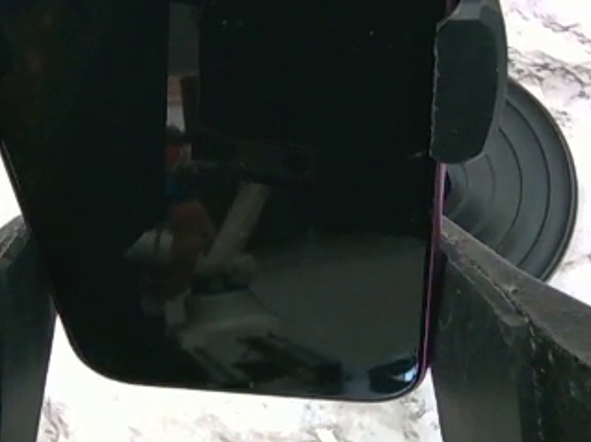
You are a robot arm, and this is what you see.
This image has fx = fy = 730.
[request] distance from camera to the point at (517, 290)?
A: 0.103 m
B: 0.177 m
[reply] A
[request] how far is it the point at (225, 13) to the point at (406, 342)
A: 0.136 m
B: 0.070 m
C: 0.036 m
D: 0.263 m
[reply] B
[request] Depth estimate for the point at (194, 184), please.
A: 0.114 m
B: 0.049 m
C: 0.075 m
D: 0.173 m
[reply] A
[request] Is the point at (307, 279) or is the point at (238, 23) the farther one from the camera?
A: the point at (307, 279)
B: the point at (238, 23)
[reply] A
